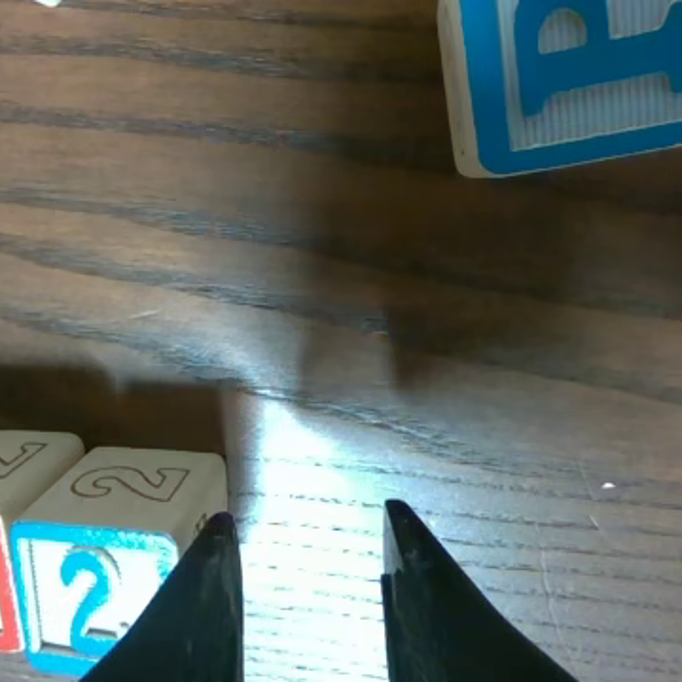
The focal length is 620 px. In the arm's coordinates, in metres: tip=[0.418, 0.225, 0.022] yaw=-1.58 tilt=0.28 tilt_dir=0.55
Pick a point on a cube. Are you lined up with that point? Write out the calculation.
Cube: pixel (105, 531)
Spot straight below the gripper: (314, 483)
Offset right in the picture ~ -0.031 m
Offset up in the picture ~ 0.003 m
Picture right, in the arm's axes = (cos(yaw), sin(yaw)) = (cos(-1.58), sin(-1.58)) = (-0.009, -1.000)
Picture up, in the arm's axes = (-sin(yaw), cos(yaw)) = (1.000, -0.009)
Move = offset right * picture right + offset up * picture up = -0.031 * (-0.009, -1.000) + 0.003 * (1.000, -0.009) = (0.003, 0.031) m
Goal = tip + move = (0.418, 0.225) + (0.003, 0.031) = (0.421, 0.256) m
Length of the move = sqrt(0.003**2 + 0.031**2) = 0.031 m
Lined up (within 0.02 m)? 0.031 >= 0.02, so no
